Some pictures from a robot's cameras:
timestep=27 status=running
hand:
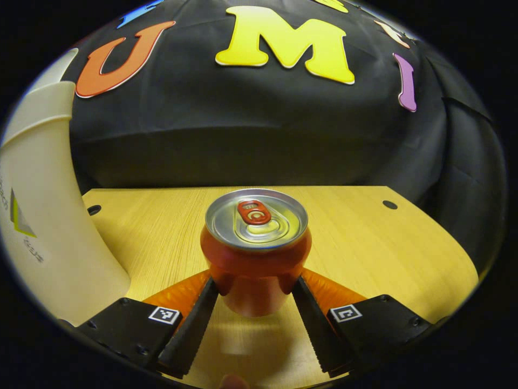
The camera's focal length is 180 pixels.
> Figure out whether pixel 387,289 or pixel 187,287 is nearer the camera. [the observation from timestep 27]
pixel 187,287
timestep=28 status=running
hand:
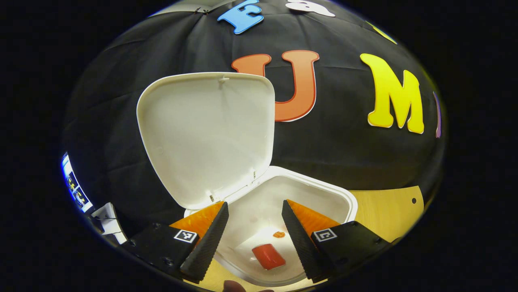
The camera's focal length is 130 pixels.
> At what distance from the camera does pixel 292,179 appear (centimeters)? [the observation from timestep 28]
22.8
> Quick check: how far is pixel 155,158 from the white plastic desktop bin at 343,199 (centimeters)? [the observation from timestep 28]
24.2
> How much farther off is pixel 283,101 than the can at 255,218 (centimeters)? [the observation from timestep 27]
22.8
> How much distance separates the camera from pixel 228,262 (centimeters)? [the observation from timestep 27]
7.8
